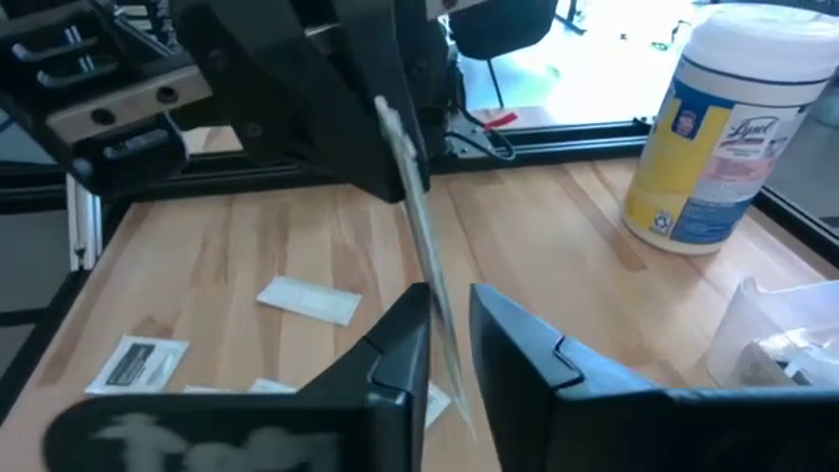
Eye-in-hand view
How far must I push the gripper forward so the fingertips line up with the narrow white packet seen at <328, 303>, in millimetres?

237

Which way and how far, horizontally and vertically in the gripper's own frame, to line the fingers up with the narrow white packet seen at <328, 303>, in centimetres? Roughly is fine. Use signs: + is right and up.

(-9, -14)

